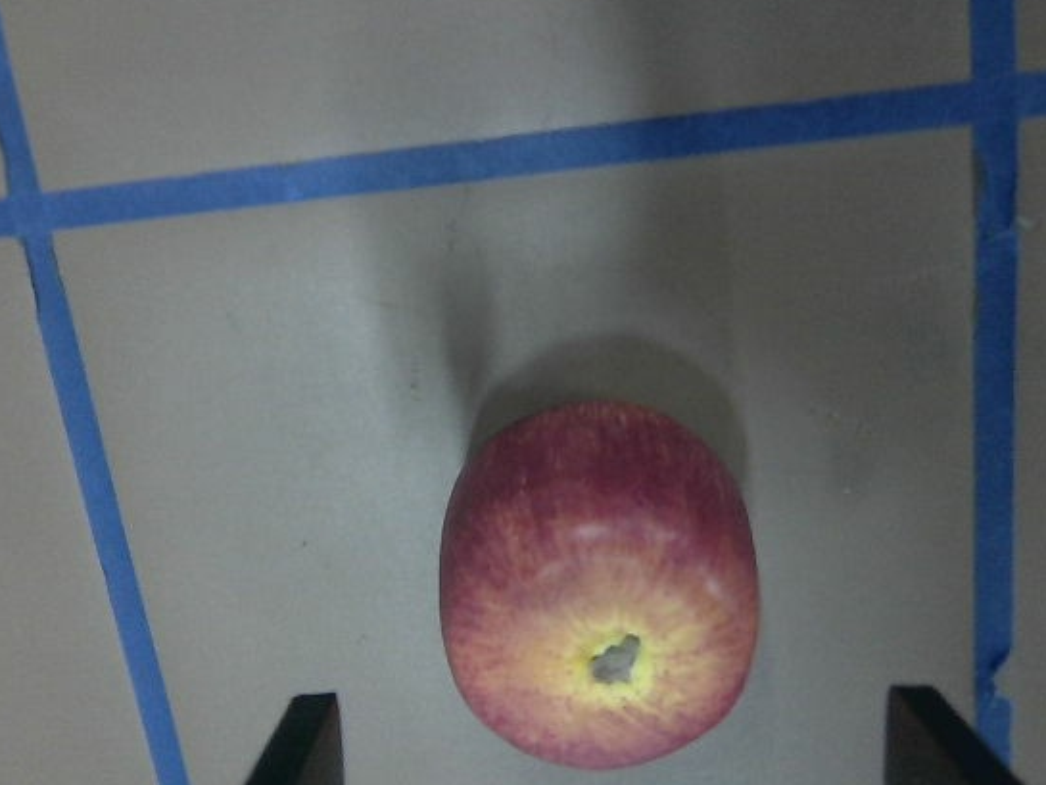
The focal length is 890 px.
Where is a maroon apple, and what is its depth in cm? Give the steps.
Position in the image: (599, 588)
Opposite edges: (598, 402), (598, 768)
Size in pixels = 768 - 402 = 366 px
Physical size ≈ 7.8 cm
Depth = focal length × physical size / size in pixels = 890 × 7.8 / 366 = 19.0 cm
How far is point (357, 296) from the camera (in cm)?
22.7
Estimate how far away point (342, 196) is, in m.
0.220
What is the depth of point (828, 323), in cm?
22.1
